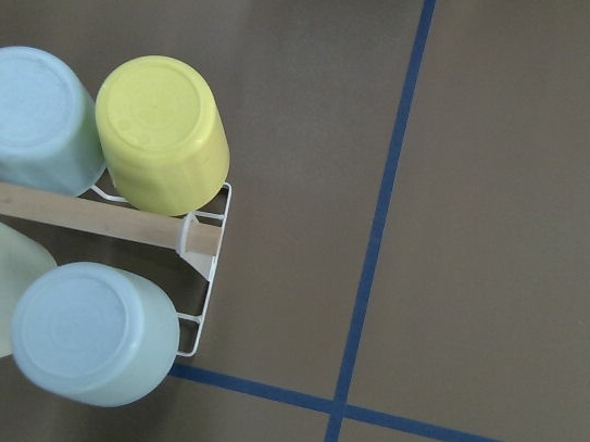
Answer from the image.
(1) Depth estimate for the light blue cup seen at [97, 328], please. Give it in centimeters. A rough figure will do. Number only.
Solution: 22
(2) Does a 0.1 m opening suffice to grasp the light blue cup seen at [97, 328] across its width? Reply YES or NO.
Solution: YES
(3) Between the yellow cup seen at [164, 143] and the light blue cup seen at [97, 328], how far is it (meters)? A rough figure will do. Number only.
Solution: 0.09
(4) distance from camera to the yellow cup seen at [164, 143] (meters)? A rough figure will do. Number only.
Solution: 0.24
